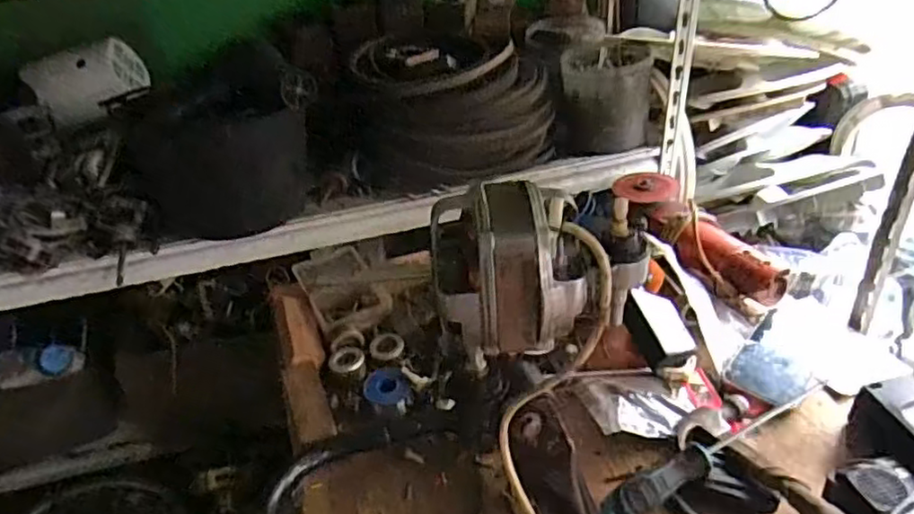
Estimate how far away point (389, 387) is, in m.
0.741
